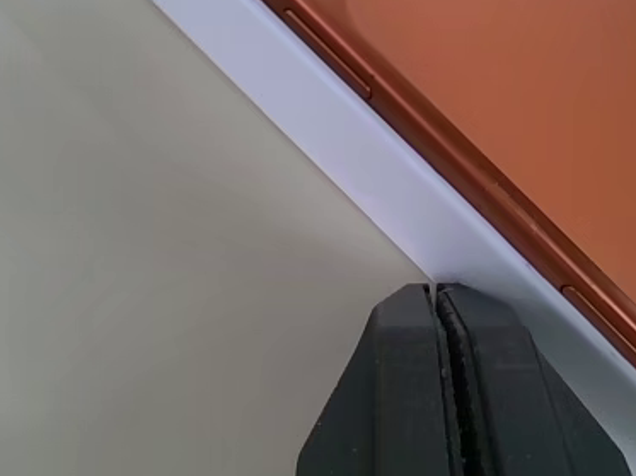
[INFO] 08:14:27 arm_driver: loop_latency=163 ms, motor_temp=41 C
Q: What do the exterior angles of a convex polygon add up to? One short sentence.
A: They add up to 360 degrees, taking one at each vertex.
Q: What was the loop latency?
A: 163 ms
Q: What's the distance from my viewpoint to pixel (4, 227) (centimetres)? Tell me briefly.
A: I'd estimate 9.5 cm.
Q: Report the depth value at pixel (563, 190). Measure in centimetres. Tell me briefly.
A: Looks like 9.0 cm.
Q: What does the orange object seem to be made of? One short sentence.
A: It seems to be made of smooth plastic.
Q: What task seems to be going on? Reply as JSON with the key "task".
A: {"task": "unclear; the gripper is close to a pale strip beside an orange object"}
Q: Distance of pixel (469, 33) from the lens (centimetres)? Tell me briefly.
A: About 9.7 cm.
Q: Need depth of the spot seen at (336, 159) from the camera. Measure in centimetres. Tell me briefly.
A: I'd say 10.2 cm.
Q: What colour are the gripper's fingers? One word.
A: Black
